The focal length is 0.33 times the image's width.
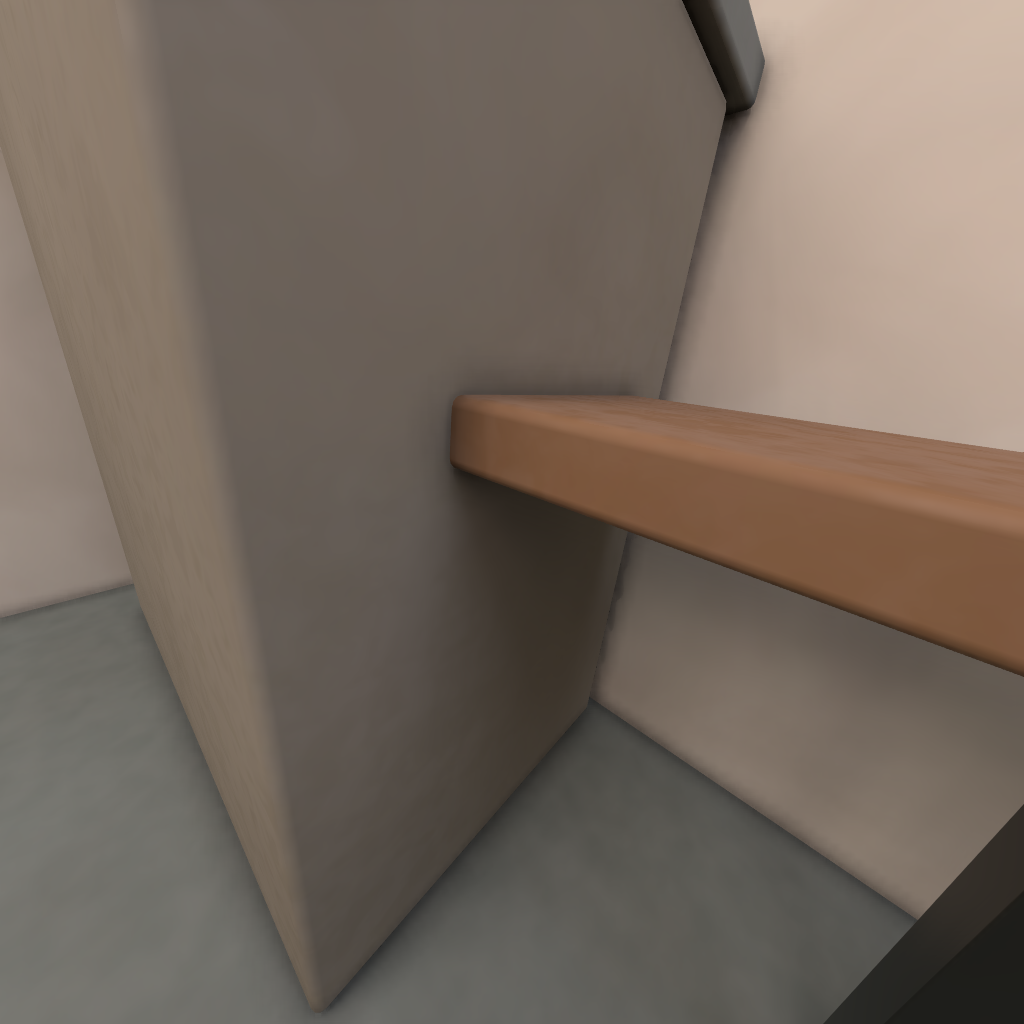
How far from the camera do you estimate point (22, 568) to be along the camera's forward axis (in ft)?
3.086

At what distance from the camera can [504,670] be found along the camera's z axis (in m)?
0.504

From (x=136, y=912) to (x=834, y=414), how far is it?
1.118 metres

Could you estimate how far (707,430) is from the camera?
24.8 cm

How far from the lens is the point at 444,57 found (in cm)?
21.7

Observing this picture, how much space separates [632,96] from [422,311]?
30.5 centimetres

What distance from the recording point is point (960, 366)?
43.0 centimetres

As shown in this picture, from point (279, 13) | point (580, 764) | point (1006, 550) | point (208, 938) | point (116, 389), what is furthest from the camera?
point (580, 764)

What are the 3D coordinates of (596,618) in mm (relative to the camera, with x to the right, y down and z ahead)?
(158, 199, 716)

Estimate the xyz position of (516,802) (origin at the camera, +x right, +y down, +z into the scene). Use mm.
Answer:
(8, 504, 666)

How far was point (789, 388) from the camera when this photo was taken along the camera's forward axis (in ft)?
1.748

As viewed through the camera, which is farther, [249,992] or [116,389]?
[249,992]

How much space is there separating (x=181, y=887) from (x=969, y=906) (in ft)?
2.767

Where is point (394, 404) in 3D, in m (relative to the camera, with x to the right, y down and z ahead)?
(-0.080, -0.073, 0.261)

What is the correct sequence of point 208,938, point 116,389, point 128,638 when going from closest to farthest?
point 116,389
point 208,938
point 128,638

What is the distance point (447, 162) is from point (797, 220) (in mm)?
502

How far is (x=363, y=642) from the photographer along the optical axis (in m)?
0.307

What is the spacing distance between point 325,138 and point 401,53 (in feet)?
0.221

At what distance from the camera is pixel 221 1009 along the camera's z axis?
43.3cm

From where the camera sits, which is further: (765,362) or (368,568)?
(765,362)

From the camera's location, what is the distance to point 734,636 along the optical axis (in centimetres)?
65.3

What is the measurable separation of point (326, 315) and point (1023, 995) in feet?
1.952

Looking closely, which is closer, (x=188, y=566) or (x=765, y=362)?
(x=188, y=566)
